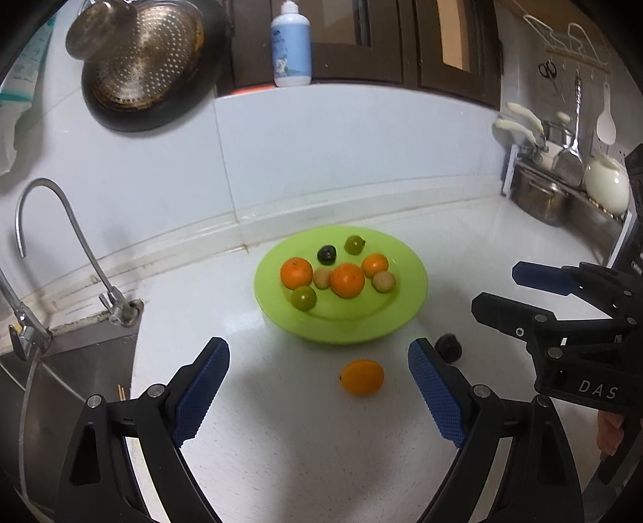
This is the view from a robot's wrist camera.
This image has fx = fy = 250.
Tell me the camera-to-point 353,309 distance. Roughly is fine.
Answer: about 275 millimeters
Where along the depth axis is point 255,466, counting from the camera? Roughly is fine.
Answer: about 152 millimeters
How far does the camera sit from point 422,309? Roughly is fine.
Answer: about 273 millimeters
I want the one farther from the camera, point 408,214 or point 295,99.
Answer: point 408,214
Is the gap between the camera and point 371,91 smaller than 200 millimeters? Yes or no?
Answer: no
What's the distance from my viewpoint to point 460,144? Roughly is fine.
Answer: about 433 millimeters
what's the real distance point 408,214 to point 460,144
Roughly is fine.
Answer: about 223 millimeters
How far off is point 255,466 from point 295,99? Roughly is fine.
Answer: about 436 millimeters
